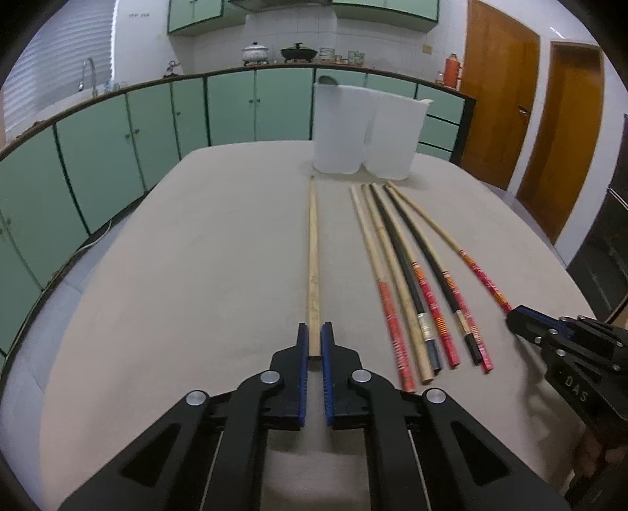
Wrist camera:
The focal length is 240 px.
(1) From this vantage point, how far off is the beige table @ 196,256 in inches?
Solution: approx. 6.9 in
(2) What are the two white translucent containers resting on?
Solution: They are resting on the beige table.
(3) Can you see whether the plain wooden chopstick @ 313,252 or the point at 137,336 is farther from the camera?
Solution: the plain wooden chopstick @ 313,252
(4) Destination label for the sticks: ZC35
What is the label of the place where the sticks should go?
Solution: ZC35
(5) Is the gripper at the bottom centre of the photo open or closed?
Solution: It is nearly closed, with only a narrow gap between its jaws.
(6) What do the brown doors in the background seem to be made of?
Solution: Wood
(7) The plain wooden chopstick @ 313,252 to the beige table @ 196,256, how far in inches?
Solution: approx. 3.7 in
